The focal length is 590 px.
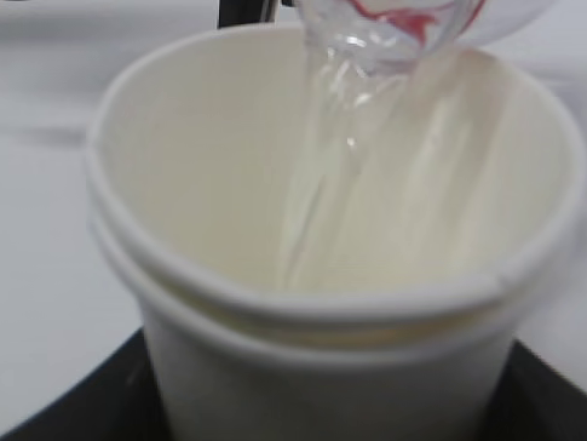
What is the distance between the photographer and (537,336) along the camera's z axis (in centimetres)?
17.2

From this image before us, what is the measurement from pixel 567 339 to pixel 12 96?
27.3 cm

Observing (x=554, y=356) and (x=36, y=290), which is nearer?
(x=554, y=356)

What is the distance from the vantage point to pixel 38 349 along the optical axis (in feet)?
0.56

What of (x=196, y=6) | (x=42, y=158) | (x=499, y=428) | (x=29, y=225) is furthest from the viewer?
(x=196, y=6)

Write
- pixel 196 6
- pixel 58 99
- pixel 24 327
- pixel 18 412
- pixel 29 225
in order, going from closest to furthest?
pixel 18 412 → pixel 24 327 → pixel 29 225 → pixel 58 99 → pixel 196 6

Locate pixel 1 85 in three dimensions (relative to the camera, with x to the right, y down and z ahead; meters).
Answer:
(-0.149, -0.069, 0.313)

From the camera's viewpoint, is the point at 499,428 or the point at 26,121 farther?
the point at 26,121

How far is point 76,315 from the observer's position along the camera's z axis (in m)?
0.18

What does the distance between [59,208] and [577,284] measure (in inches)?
7.25

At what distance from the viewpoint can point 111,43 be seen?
36.9 centimetres

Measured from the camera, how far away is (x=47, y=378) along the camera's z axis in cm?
16.1

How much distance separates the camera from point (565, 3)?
0.48 metres

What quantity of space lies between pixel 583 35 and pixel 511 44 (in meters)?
0.06

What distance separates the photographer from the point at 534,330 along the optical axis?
174 millimetres

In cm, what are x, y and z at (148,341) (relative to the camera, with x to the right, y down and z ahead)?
(-2.4, 2.0, 10.0)

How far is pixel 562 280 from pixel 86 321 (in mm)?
150

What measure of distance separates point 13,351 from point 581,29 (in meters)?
0.42

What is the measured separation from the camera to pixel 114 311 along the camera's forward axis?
18.1 centimetres

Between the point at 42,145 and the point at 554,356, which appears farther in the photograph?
the point at 42,145

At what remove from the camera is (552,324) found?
0.18 metres

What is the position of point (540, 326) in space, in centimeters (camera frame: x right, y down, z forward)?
(7.4, 3.2, 17.6)

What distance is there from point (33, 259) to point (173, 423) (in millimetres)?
123
